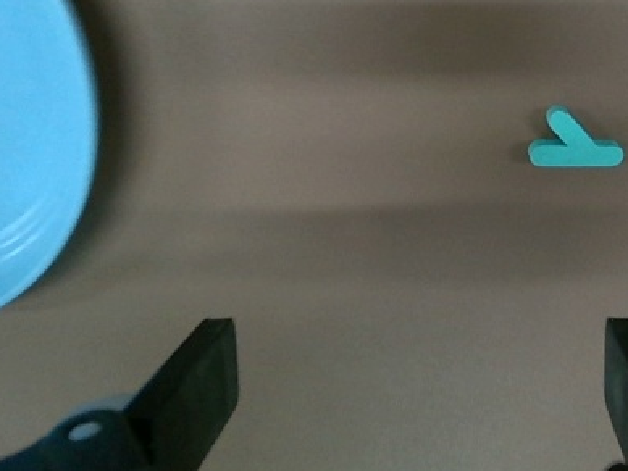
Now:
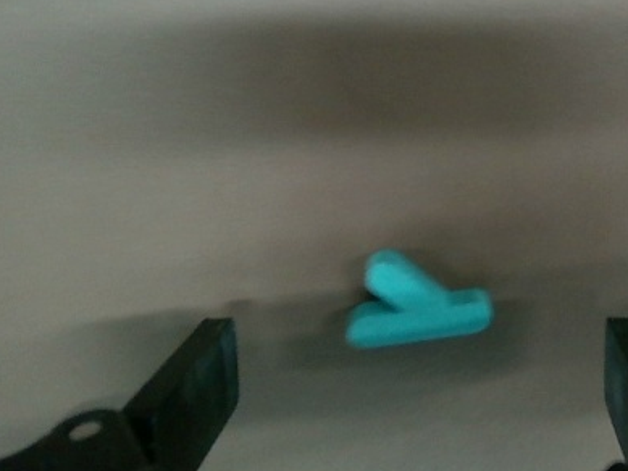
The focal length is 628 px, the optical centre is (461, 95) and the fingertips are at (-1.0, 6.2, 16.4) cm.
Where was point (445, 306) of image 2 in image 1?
[593, 147]
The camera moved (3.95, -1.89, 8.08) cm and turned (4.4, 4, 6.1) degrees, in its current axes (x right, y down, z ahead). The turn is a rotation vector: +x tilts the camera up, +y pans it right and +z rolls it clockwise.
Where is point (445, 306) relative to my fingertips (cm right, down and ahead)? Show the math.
Match in image 1: (593, 147)
Lens distortion: small
Corrected for the turn = (593, 147) rotated by (-4.4, -4, -6.1) degrees = (556, 183)
Disparity in y = 183 - 306 = -123 px
Pixels from centre = 183 - 95 = 88 px
Depth = (focal length · move down - pixels from centre · move ahead) / disparity = (628 · (-1.89) - 88 · 8.08) / (-123) = (-1186.92 - 711.04) / (-123) = -1897.96 / (-123) = 15.4 cm
Right of the camera = (x - centre x) · depth / focal length = (445 - 461) · 15.4 / 628 = -0.4 cm
Down from the camera = (y - centre y) · depth / focal length = (306 - 95) · 15.4 / 628 = 5.2 cm
Offset = (right, down, depth) - fingertips = (-0.4, 5.2, 15.4) - (-1.0, 6.2, 16.4) = (0.6, -1.0, -1.0) cm
Between the fingers? maybe
